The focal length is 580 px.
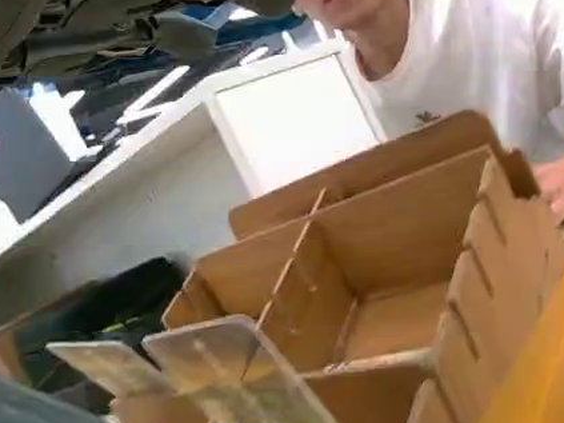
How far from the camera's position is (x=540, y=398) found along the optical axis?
8.20 inches

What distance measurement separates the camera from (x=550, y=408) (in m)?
0.21

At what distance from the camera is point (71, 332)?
2.558 feet

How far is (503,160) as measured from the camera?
0.799 feet

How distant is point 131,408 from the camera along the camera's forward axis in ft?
0.95

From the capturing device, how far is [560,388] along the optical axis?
22.3cm

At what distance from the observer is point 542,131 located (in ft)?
2.31

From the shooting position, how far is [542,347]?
0.712ft
